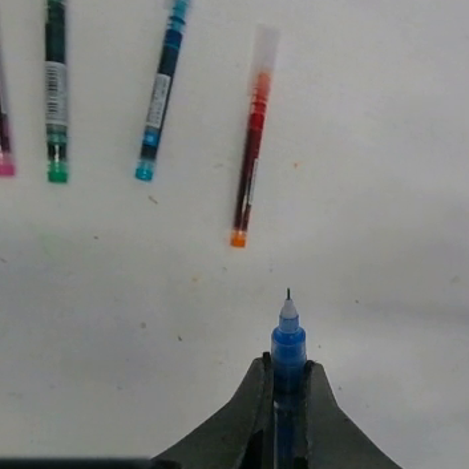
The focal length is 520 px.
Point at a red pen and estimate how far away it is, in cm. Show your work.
Pixel: (267, 35)
Edges: (241, 247), (268, 29)
Span in pixels = sqrt((268 - 241)**2 + (247 - 29)**2) = 220 px
Actual span ~ 14.2 cm
Depth = focal length * actual span / span in pixels = 520 * 14.2 / 220 = 33.6 cm
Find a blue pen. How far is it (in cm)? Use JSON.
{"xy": [158, 108], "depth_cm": 29.2}
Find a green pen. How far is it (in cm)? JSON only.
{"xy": [55, 21], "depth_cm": 25.6}
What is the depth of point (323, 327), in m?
0.406
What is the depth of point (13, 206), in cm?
26.3
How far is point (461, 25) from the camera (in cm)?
44.7
